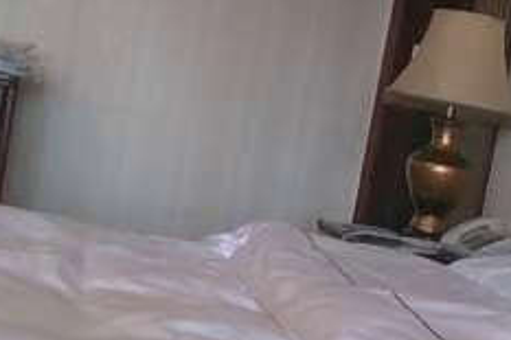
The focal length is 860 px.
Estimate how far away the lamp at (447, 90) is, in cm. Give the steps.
Real span ≈ 58.6 cm
Edges: (438, 12), (461, 195)
Span in pixels = √((461 − 438)² + (195 − 12)²) = 184 px
Depth = focal length × real span / span in pixels = 860 × 58.6 / 184 = 273.9 cm
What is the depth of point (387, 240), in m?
2.554
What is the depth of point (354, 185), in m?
4.112
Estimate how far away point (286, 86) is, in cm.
397.1
